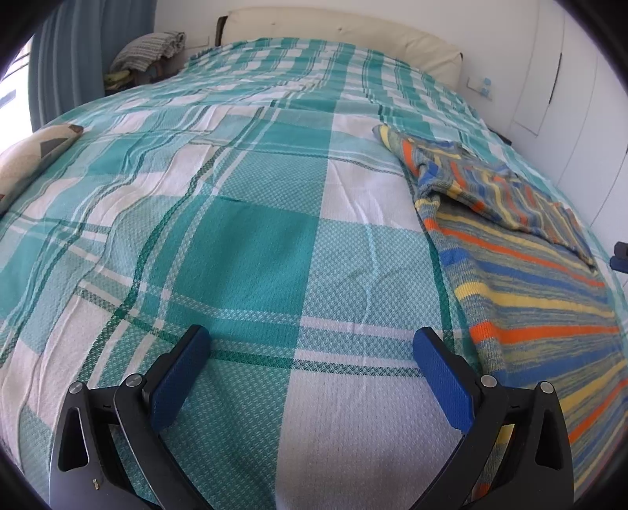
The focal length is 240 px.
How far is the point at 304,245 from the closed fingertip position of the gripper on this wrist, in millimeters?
43

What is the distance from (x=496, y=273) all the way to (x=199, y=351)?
183 millimetres

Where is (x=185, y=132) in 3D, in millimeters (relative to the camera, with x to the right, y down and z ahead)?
(-144, -147, 223)

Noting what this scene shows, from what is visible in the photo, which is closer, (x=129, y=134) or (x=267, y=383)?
(x=267, y=383)

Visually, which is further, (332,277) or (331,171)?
(331,171)

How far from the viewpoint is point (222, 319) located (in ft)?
0.318

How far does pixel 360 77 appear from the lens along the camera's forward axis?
2.955 feet

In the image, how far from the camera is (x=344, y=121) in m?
0.290

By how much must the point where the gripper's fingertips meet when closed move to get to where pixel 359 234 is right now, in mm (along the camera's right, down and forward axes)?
(30, -50, 16)

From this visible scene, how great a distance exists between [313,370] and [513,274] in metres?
0.165

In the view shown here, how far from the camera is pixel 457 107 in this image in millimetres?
954

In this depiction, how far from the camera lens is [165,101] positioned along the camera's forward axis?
36.1 cm

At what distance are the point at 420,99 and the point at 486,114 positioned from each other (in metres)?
1.134

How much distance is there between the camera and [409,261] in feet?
0.443

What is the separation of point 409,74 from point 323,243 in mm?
1448

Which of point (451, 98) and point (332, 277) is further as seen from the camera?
point (451, 98)

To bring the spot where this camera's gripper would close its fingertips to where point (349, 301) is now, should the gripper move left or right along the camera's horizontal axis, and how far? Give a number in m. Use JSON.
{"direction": "right", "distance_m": 0.019}

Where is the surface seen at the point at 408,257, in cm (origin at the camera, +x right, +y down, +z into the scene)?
(5.8, -0.1, 13.7)

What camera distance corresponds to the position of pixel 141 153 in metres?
0.186

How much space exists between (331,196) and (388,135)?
0.492ft

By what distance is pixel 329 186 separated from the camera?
17.7 centimetres

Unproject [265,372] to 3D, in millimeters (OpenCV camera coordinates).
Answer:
(-17, 43, 85)

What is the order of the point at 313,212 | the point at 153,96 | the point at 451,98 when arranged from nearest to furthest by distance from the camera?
the point at 313,212 → the point at 153,96 → the point at 451,98

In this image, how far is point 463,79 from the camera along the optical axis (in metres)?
1.157

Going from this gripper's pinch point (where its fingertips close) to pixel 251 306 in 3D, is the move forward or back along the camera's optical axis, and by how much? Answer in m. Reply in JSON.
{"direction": "back", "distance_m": 0.027}

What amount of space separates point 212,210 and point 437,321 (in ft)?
0.474

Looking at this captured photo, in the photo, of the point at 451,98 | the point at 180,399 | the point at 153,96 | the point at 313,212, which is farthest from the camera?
the point at 451,98
